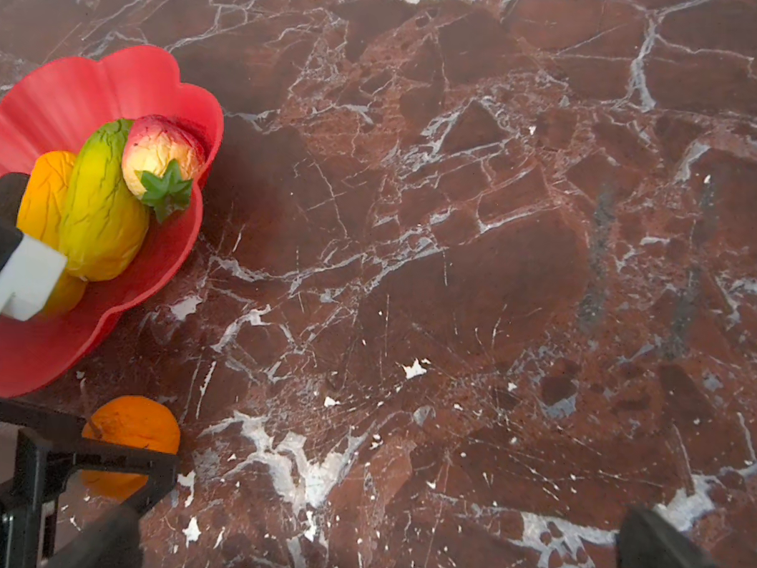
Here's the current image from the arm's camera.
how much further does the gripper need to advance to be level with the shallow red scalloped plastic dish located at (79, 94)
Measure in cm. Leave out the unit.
32.4
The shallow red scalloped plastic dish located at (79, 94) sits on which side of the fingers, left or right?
left
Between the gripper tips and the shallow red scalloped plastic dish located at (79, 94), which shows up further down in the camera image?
the gripper tips
